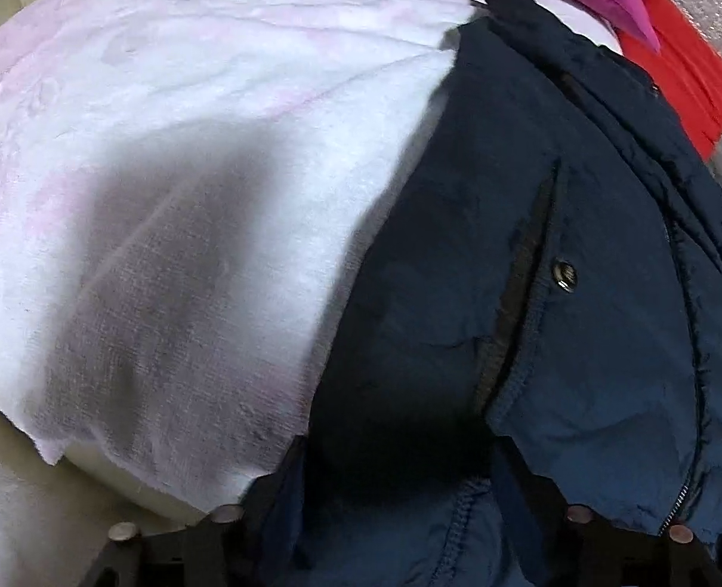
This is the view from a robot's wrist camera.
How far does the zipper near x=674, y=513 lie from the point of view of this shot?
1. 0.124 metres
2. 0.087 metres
1
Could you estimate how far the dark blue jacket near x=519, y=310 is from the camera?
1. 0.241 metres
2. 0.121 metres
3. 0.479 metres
2
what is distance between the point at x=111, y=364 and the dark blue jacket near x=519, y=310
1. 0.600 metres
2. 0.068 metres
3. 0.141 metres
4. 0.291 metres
3
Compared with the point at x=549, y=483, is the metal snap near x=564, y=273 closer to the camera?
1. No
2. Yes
1
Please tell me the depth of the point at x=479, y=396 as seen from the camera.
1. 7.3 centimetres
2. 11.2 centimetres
2
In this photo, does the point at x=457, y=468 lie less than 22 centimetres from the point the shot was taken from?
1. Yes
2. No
1
